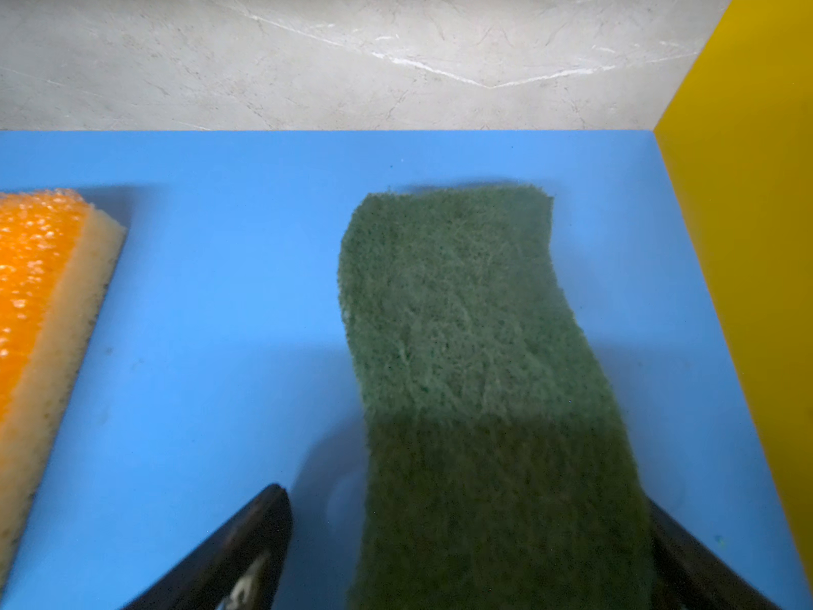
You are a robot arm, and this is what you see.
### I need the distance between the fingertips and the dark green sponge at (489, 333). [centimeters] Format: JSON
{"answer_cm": 4.5}

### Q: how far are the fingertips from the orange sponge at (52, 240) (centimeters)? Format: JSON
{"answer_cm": 14.8}

